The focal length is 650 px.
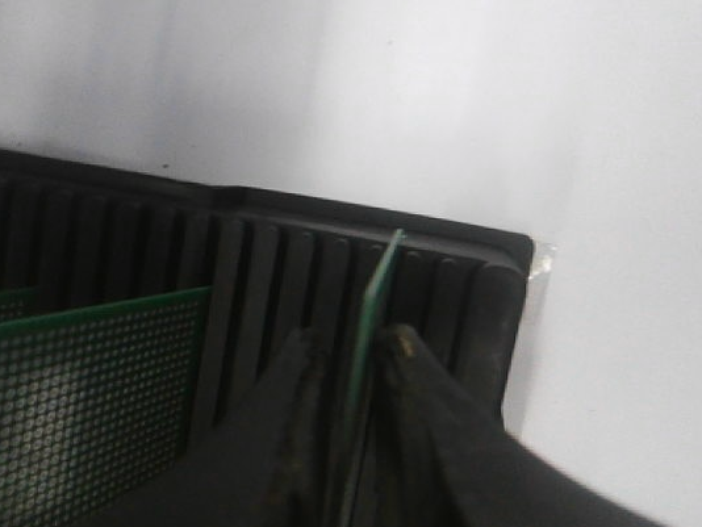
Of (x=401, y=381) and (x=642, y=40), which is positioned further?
(x=642, y=40)

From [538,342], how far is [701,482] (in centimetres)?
6.2

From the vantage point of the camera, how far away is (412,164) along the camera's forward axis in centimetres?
19.4

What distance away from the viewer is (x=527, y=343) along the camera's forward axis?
193mm

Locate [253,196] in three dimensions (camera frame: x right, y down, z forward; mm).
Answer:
(-30, -20, 196)

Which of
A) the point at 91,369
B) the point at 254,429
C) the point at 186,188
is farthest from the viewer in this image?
the point at 186,188

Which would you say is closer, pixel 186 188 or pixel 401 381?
pixel 401 381

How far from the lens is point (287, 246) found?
0.162 metres

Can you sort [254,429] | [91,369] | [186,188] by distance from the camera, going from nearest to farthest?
[254,429] < [91,369] < [186,188]

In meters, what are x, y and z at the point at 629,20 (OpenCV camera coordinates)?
(0.082, -0.072, 0.190)

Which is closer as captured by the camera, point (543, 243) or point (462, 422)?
point (462, 422)

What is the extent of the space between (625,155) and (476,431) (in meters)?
0.140

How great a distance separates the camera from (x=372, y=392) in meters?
0.152

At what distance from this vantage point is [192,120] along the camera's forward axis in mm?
196

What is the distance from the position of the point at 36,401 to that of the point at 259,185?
0.091 meters

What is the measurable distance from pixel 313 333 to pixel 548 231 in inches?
4.11

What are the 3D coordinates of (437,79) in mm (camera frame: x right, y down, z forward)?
(26, -56, 193)

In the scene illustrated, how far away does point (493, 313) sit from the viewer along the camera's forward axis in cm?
15.8

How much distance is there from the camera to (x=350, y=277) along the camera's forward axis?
6.34 inches

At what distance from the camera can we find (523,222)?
19.3 cm

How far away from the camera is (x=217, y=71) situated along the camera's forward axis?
196mm

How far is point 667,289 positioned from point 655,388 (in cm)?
2.9

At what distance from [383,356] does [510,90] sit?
0.118 m
